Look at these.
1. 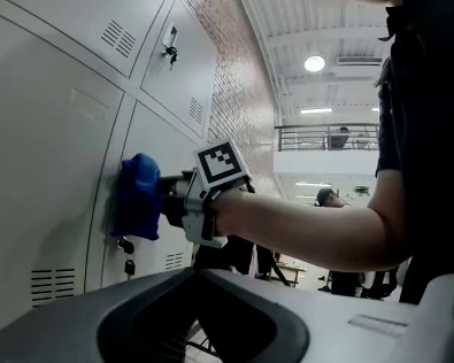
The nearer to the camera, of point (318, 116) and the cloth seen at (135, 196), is the cloth seen at (135, 196).
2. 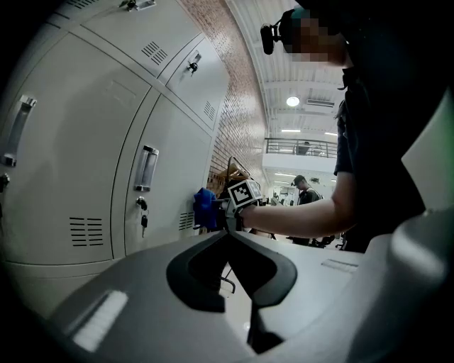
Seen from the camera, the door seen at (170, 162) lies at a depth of 27.8 cm.
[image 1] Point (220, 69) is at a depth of 165.4 cm.
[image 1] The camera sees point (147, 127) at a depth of 32.6 cm.
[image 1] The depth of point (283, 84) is 438.5 cm.
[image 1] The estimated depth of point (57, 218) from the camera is 16.7 cm.
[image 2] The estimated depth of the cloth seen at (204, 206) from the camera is 32.9 cm.
